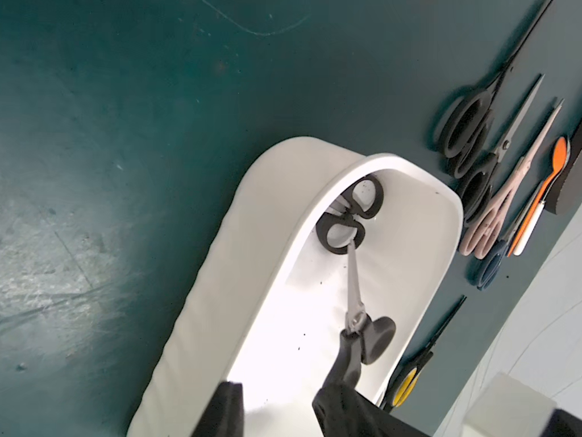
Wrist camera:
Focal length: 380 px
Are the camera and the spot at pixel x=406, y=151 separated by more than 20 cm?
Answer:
Yes.
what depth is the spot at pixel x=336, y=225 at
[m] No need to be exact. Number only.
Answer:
0.26
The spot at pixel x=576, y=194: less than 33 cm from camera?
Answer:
No.
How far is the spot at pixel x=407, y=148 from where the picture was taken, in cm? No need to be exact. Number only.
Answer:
29
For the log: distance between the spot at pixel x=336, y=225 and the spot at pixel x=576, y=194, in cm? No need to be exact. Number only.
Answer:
56
